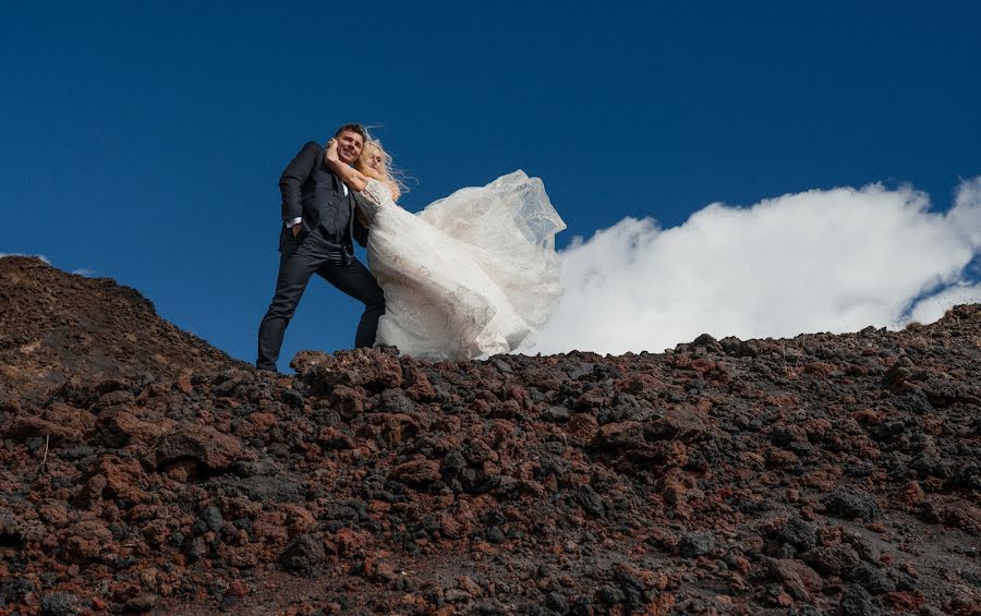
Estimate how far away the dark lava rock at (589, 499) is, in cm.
394.9
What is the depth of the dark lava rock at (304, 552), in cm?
356.4
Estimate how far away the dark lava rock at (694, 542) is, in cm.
363.3
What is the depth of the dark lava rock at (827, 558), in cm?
355.1
